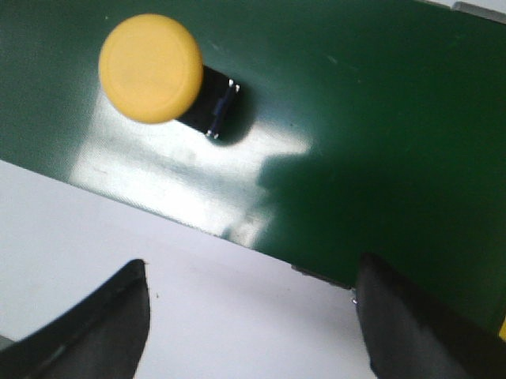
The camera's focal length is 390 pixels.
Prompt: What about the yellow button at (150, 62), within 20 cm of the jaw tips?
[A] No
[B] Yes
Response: B

